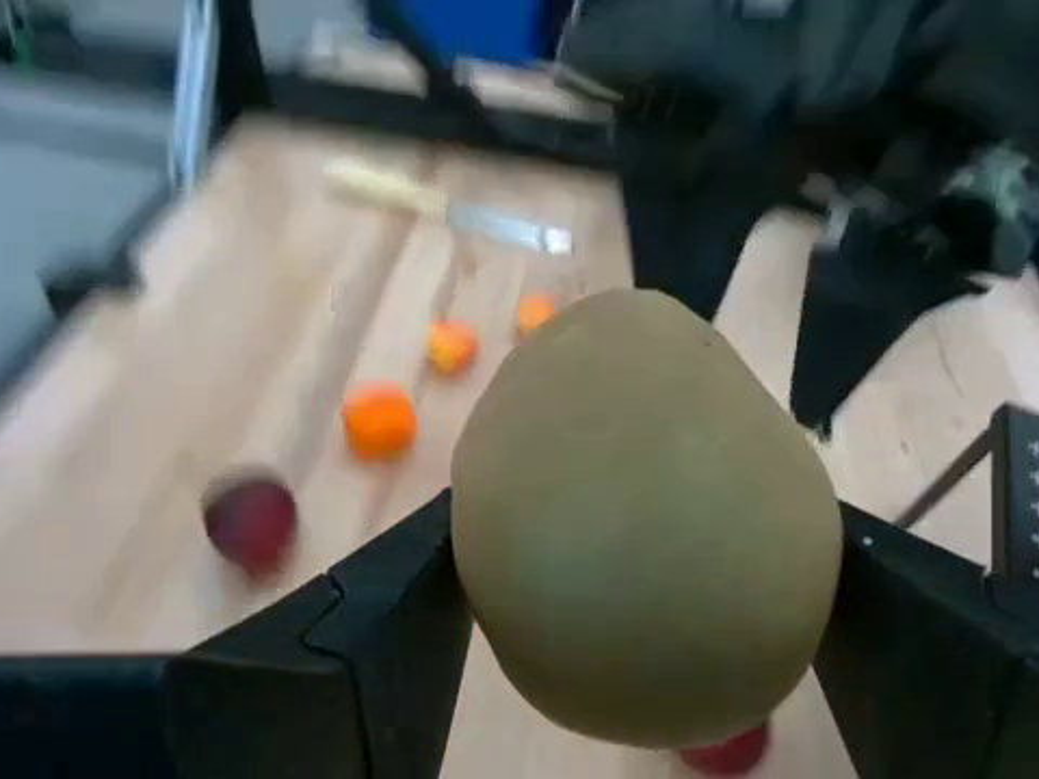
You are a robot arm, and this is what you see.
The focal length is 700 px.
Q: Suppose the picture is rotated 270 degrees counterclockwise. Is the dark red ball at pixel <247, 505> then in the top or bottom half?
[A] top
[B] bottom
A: [A]
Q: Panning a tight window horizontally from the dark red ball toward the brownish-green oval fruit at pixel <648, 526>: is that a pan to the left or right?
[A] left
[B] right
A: [B]
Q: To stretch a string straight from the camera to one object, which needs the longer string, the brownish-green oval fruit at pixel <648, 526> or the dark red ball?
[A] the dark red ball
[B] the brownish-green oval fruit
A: [A]
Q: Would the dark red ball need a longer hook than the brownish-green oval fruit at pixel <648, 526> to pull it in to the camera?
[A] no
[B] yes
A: [B]
